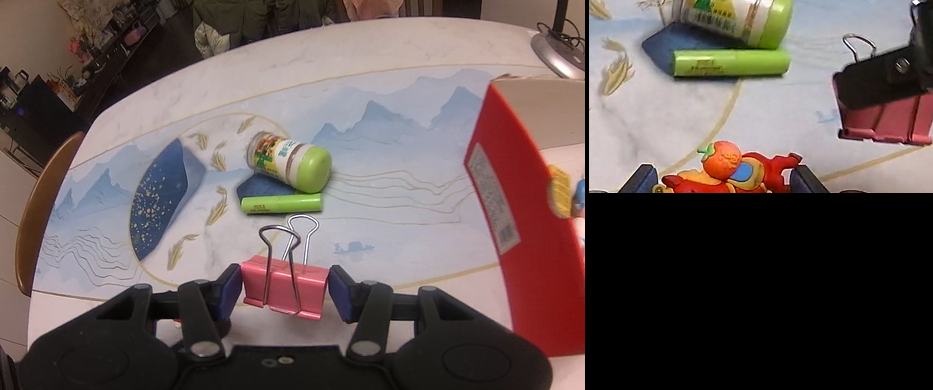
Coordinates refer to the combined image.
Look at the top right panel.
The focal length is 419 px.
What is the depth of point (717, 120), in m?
0.259
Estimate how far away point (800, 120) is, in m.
0.273
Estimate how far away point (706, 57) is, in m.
0.271
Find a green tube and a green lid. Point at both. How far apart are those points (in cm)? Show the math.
Green tube: at (730, 63), depth ≈ 27.6 cm
Green lid: at (778, 21), depth ≈ 28.2 cm
Offset across the image ≈ 4.4 cm
Depth offset = 28.2 - 27.6 = 0.6 cm
Total distance = √(offset across the image² + depth offset²) = √(4.4² + 0.6²) = 4.4 cm
